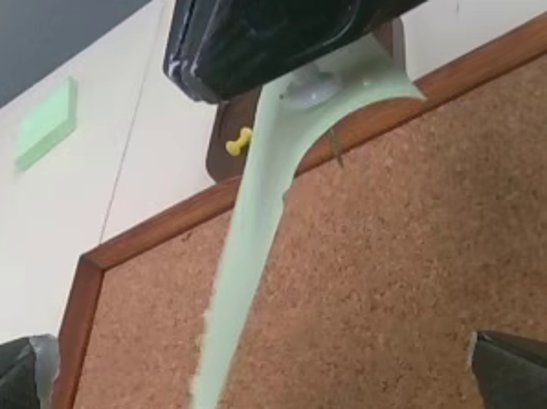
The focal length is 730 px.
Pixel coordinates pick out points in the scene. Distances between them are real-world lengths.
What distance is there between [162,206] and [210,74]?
0.861ft

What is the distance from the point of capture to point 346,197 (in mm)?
243

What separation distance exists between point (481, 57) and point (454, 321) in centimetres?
9.7

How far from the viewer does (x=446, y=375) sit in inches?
6.83

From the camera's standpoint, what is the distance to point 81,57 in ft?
1.91

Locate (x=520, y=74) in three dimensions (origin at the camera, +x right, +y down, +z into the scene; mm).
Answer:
(75, -39, 236)

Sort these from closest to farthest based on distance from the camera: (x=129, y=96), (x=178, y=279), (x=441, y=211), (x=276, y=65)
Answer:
(x=276, y=65), (x=441, y=211), (x=178, y=279), (x=129, y=96)

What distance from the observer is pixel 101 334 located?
273 mm

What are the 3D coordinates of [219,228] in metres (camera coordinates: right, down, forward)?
(-0.021, 0.009, 0.275)

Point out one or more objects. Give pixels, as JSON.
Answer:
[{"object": "small rectangular green note", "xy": [246, 244]}]

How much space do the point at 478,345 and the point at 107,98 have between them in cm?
41.3

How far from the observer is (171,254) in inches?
11.13

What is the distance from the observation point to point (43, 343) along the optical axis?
99 millimetres

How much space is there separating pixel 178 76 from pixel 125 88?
1.323 ft

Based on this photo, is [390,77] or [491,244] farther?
[491,244]

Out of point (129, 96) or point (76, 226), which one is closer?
point (76, 226)

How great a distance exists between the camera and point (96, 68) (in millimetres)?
542

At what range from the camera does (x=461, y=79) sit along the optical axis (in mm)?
244
